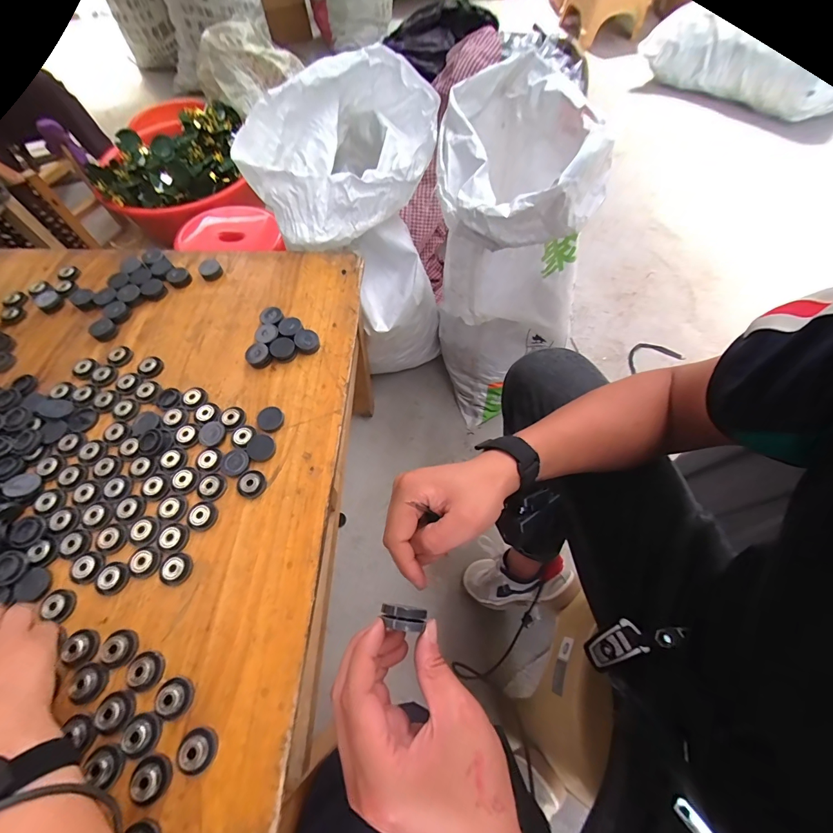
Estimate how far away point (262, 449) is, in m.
0.457
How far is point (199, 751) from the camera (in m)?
0.324
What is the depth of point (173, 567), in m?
0.396
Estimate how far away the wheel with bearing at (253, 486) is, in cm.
43.9
